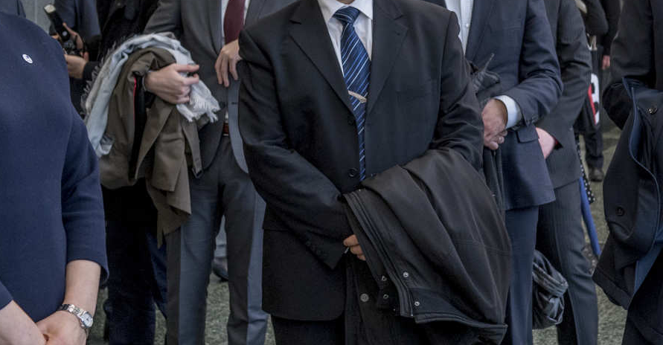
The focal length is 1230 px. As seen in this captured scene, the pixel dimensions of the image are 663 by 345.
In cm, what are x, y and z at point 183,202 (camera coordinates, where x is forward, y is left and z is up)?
(418, 49, -10)

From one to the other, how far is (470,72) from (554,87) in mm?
308

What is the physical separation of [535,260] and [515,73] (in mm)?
560

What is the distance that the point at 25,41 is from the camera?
237cm

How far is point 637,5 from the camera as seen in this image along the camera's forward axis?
3084 millimetres

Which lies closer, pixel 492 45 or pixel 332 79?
pixel 332 79

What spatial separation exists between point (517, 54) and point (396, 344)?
1.19m

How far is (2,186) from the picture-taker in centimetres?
224

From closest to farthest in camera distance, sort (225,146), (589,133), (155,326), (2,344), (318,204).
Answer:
(2,344) < (318,204) < (225,146) < (155,326) < (589,133)

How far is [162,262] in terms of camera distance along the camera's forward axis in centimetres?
525

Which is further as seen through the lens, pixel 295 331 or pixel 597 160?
pixel 597 160

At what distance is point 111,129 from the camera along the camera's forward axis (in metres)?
4.43

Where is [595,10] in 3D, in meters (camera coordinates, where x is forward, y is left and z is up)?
(9.49, -2.08, 1.27)

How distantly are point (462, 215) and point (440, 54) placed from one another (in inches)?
16.4

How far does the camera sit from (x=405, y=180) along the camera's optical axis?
2.74m

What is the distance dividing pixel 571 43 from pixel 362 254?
4.93 ft

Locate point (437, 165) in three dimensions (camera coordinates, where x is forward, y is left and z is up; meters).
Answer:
(2.79, -0.24, 0.02)

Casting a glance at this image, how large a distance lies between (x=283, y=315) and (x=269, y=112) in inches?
18.5

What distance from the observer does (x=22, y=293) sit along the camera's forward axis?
7.56ft

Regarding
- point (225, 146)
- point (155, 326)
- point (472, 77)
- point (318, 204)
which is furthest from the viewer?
point (155, 326)

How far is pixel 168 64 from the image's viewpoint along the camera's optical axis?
4234 millimetres

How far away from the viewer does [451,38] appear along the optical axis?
297 centimetres

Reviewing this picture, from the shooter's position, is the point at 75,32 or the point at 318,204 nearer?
the point at 318,204
